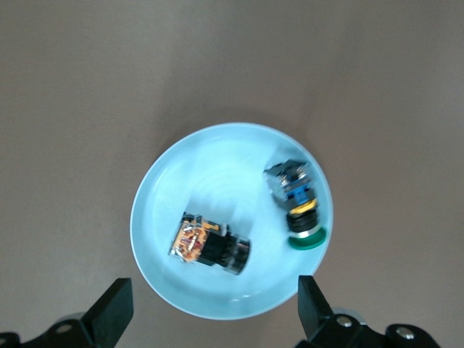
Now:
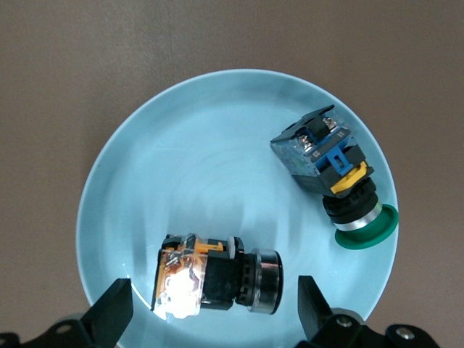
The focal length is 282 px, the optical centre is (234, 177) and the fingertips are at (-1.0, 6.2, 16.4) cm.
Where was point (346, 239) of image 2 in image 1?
[293, 242]
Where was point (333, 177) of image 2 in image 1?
[293, 205]
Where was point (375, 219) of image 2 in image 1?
[313, 234]
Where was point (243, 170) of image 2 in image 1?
[241, 183]
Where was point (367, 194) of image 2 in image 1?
[311, 219]
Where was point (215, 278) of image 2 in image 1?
[210, 245]
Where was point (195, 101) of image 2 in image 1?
[224, 135]
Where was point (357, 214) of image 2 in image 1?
[303, 229]
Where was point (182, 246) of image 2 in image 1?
[194, 221]
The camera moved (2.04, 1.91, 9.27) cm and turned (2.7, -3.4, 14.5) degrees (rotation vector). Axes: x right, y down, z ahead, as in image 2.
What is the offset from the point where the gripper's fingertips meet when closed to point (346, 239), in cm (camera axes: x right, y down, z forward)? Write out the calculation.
Match in image 1: (293, 242)
Lens distortion: small
Corrected for the turn = (293, 242) rotated by (-2.7, 3.4, -14.5) degrees = (328, 238)
Parallax in x = 328 - 346 = -18 px
Pixels from centre = 328 - 234 = 94 px
Depth = (focal length * move right - pixels from centre * move ahead) / parallax = (282 * 2.04 - 94 * 9.27) / (-18) = (575.28 - 871.38) / (-18) = -296.1 / (-18) = 16.5 cm
Right of the camera = (x - centre x) * depth / focal length = (346 - 234) * 16.5 / 282 = 6.6 cm
Down from the camera = (y - centre y) * depth / focal length = (239 - 177) * 16.5 / 282 = 3.6 cm
From the fingertips = (right, down, depth) - fingertips = (6.6, 3.6, 16.5) - (-1.0, 6.2, 16.4) = (7.6, -2.6, 0.1) cm
Between the fingers? no
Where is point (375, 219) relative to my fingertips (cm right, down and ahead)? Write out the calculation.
Match in image 1: (313, 234)
Lens distortion: small
Corrected for the turn = (313, 234) rotated by (-2.7, 3.4, -14.5) degrees = (346, 225)
Parallax in x = 346 - 375 = -29 px
Pixels from centre = 346 - 234 = 112 px
Depth = (focal length * move right - pixels from centre * move ahead) / parallax = (282 * 2.04 - 112 * 9.27) / (-29) = (575.28 - 1038.24) / (-29) = -462.96 / (-29) = 16.0 cm
Right of the camera = (x - centre x) * depth / focal length = (375 - 234) * 16.0 / 282 = 8.0 cm
Down from the camera = (y - centre y) * depth / focal length = (219 - 177) * 16.0 / 282 = 2.4 cm
From the fingertips = (right, down, depth) - fingertips = (8.0, 2.4, 16.0) - (-1.0, 6.2, 16.4) = (9.0, -3.8, -0.4) cm
Between the fingers? no
